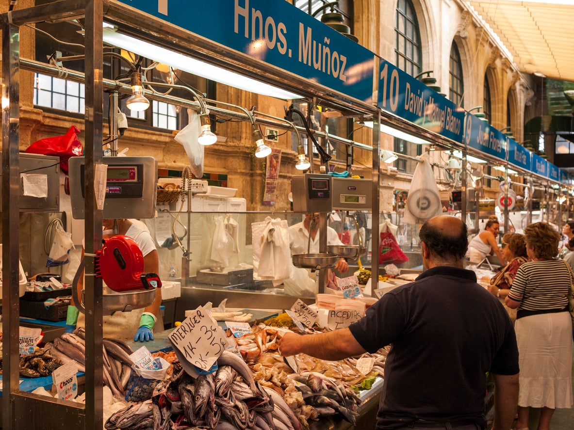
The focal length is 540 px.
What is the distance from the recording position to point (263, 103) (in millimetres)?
9320

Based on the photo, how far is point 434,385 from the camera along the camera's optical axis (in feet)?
7.32

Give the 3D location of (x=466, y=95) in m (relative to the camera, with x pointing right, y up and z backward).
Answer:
(6.47, 4.32, -19.64)

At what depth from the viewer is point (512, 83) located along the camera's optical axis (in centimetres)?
2648

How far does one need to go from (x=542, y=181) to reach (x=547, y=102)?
863 inches

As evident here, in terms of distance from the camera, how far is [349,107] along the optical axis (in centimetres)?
378

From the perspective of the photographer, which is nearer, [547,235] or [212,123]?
[547,235]

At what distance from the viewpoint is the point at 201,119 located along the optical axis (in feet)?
11.2

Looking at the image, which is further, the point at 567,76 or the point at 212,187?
the point at 567,76

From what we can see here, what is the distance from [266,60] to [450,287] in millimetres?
1402

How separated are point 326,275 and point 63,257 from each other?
2660mm

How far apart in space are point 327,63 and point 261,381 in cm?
189

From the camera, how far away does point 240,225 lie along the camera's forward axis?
265 inches

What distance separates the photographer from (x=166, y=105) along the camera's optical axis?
8156mm

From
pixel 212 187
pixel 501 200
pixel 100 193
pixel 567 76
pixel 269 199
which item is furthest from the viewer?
pixel 567 76

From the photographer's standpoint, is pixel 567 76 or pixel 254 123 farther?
pixel 567 76

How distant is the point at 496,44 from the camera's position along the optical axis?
21.9m

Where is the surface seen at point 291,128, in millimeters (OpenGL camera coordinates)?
(35, 706, -4414)

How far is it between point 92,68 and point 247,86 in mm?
1484

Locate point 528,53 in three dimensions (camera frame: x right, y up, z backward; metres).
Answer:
(9.05, 6.07, -20.39)

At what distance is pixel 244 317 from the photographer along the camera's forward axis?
4.31m

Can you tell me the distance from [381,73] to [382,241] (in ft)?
12.8

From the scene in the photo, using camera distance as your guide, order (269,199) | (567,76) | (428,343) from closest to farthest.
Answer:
(428,343) < (269,199) < (567,76)
